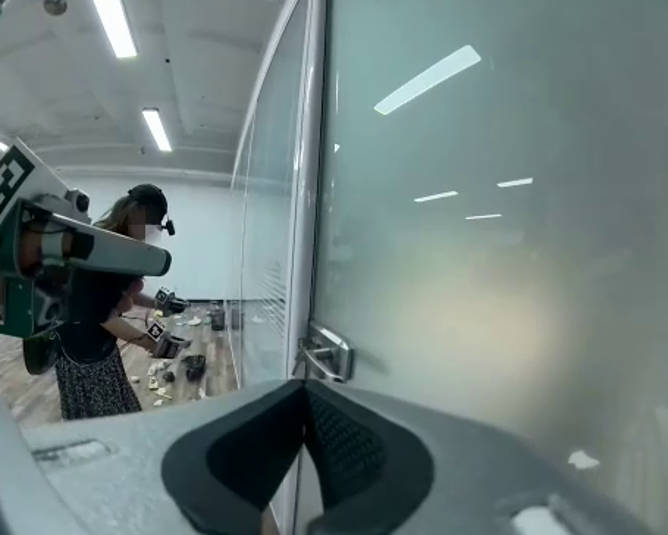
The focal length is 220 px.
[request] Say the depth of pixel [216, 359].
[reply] 2155 mm
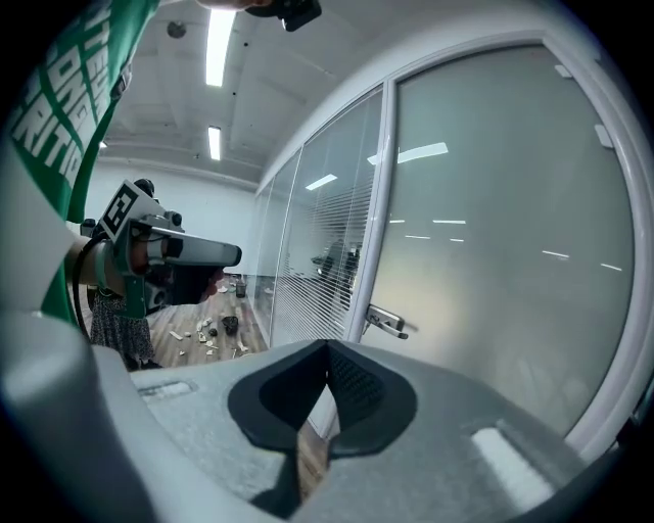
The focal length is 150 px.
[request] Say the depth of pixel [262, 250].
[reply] 2335 mm
